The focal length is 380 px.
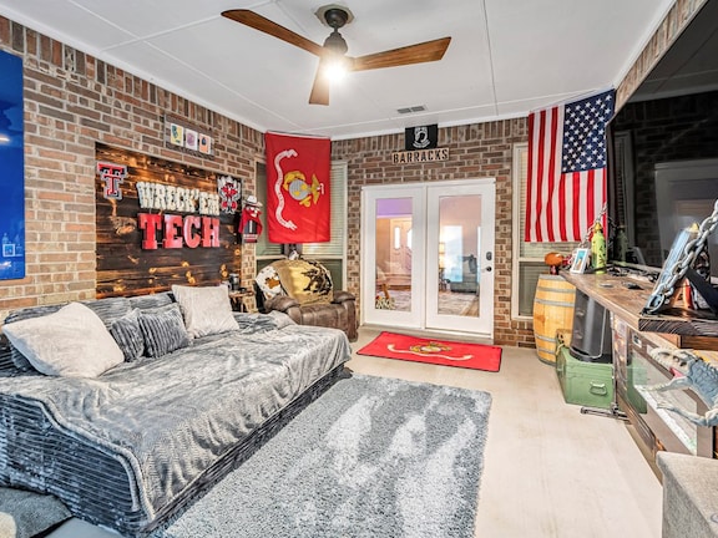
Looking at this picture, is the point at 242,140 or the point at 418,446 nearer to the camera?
the point at 418,446

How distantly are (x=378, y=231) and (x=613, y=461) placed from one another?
3.72 metres

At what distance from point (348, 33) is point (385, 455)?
109 inches

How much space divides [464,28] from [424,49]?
1.67 ft

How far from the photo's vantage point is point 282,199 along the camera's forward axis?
489 centimetres

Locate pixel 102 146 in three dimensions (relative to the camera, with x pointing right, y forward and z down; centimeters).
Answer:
(-204, 299, -98)

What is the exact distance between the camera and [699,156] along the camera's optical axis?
61.9 inches

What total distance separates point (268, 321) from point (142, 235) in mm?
1343

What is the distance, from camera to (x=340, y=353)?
10.3 feet

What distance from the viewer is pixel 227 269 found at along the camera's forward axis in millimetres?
4277

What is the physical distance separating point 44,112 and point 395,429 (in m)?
3.22

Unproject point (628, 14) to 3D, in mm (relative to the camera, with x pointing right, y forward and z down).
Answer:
(1745, 2428, -1648)

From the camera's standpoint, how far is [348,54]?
2951 mm

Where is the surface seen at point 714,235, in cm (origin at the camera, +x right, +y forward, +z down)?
(130, 138, -12)

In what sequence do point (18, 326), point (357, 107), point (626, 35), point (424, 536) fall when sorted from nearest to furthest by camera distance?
point (424, 536) < point (18, 326) < point (626, 35) < point (357, 107)

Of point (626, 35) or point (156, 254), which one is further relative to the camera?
point (156, 254)

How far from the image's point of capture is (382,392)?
9.80 ft

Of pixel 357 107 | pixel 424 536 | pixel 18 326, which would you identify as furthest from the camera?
pixel 357 107

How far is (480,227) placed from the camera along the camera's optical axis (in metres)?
4.66

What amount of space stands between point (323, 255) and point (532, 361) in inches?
119

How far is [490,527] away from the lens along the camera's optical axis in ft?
5.27

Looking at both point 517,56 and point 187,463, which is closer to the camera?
point 187,463

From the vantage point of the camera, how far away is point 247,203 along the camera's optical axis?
4422 millimetres
